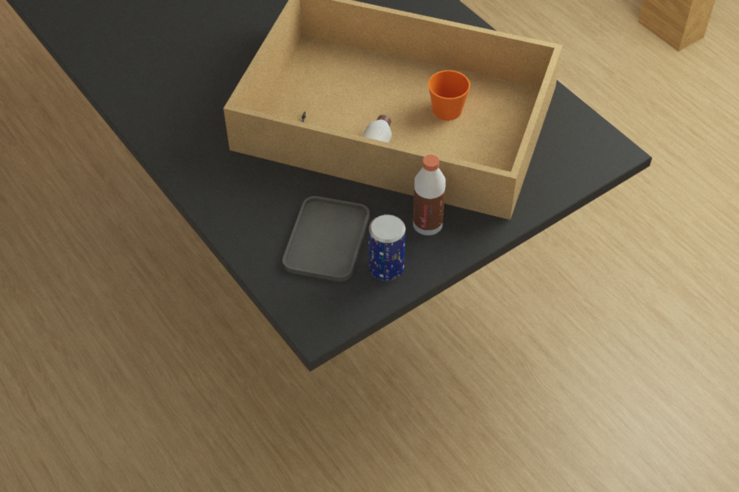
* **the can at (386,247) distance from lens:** 1.99m.
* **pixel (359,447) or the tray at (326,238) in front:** The tray at (326,238).
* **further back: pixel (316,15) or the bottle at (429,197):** Pixel (316,15).
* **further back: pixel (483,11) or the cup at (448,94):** Pixel (483,11).
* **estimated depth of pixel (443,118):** 2.33m.
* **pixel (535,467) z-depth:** 2.50m.
